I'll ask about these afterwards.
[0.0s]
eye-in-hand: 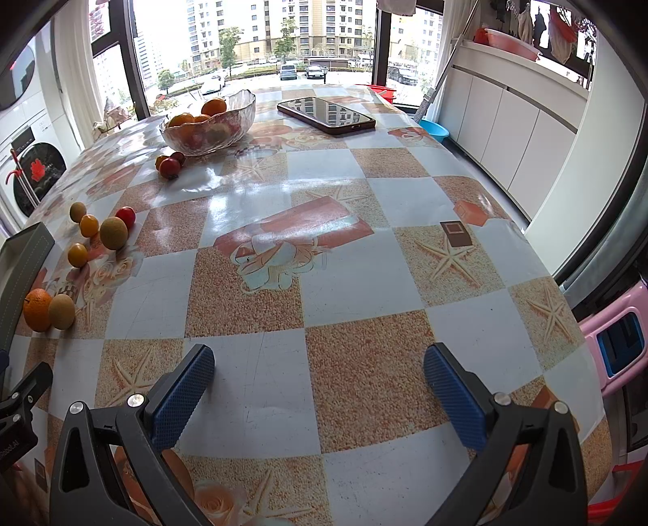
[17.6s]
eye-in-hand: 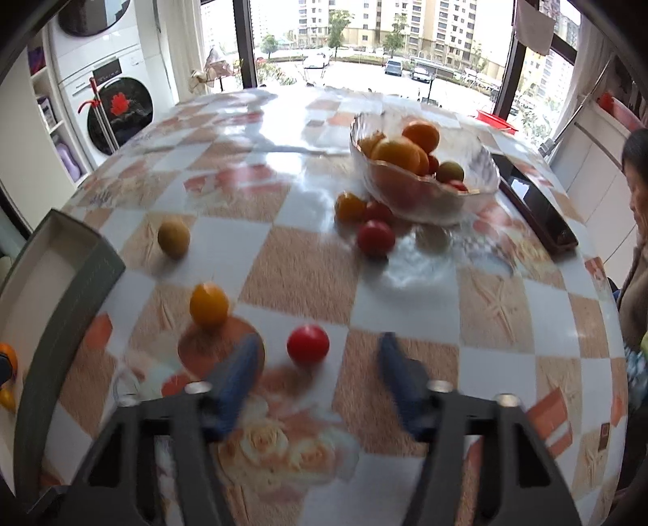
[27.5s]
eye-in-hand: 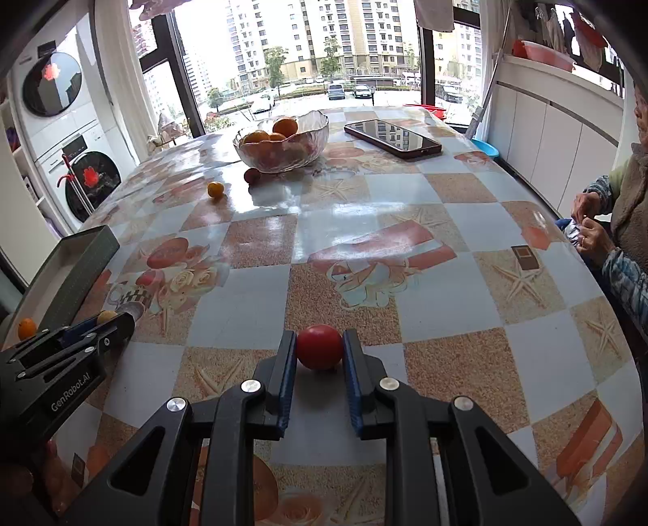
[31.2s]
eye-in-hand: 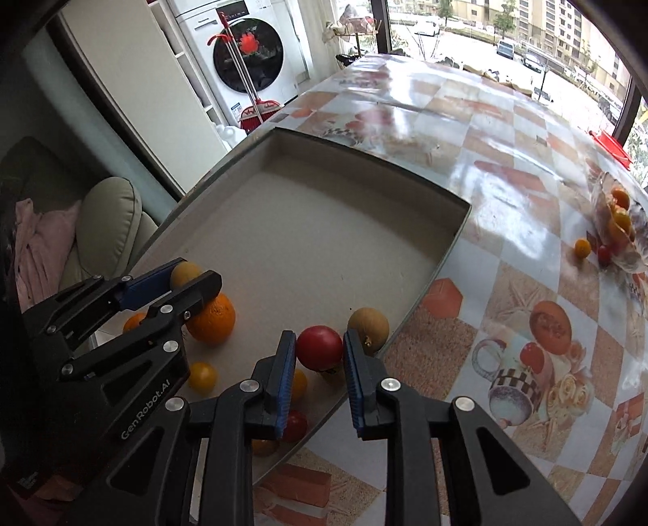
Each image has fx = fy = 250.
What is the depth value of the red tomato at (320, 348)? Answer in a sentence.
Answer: The z-distance from the camera to the red tomato at (320, 348) is 0.101m.
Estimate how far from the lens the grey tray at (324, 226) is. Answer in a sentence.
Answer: From the lens, the grey tray at (324, 226) is about 0.196m away.
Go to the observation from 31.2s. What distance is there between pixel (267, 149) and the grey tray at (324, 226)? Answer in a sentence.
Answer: The grey tray at (324, 226) lies at a distance from pixel (267, 149) of about 0.125m.
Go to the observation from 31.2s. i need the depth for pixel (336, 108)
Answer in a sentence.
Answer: From where the picture was taken, pixel (336, 108) is about 0.280m away.
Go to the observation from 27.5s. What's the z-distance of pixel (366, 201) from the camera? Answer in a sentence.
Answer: Pixel (366, 201) has a depth from the camera of 0.211m.
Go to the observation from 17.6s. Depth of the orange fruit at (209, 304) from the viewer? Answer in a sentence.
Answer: The estimated depth of the orange fruit at (209, 304) from the camera is 0.120m.
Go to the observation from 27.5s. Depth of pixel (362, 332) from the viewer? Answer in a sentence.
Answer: From the lens, pixel (362, 332) is about 0.131m away.
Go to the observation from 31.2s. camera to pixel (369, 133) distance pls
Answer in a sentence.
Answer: The camera's distance to pixel (369, 133) comes out to 0.245m.
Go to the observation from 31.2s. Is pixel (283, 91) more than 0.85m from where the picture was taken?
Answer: yes
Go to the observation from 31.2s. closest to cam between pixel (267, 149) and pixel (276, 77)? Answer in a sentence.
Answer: Of pixel (267, 149) and pixel (276, 77), the one in front from the camera's view is pixel (267, 149).
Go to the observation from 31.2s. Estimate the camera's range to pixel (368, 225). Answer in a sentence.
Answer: Relative to the camera, pixel (368, 225) sits at a depth of 0.189m.
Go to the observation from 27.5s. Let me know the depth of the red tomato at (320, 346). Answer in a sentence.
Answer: The red tomato at (320, 346) is at a depth of 0.102m.
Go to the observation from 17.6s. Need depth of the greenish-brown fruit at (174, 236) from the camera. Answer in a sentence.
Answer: The greenish-brown fruit at (174, 236) sits 0.146m from the camera.
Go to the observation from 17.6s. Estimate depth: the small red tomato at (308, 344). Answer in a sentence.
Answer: Looking through the camera, the small red tomato at (308, 344) is about 0.109m away.
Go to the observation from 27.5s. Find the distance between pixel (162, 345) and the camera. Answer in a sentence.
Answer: The depth of pixel (162, 345) is 0.140m.
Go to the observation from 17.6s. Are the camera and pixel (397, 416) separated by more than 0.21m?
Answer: no
